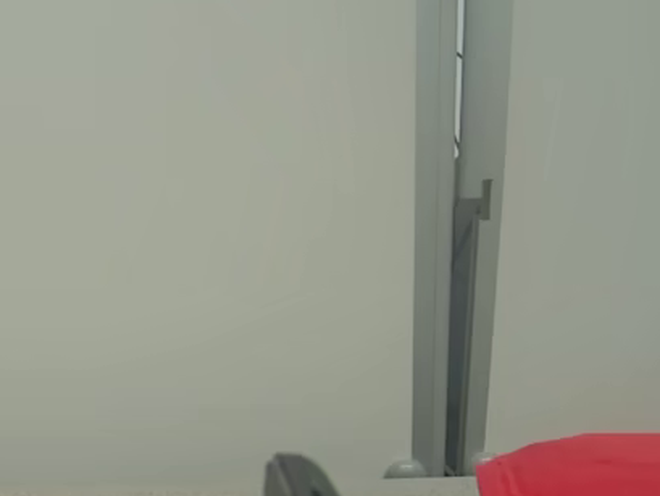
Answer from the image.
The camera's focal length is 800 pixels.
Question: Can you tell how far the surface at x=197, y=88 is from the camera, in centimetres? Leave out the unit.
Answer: 74.1

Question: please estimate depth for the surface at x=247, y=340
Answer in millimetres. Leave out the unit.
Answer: 772

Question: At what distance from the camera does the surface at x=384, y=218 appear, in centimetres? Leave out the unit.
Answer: 77.2

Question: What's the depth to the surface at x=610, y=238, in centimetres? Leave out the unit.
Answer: 78.6

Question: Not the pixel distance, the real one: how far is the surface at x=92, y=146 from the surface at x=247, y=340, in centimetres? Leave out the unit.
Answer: 23.2

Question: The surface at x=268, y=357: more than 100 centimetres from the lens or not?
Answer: No.

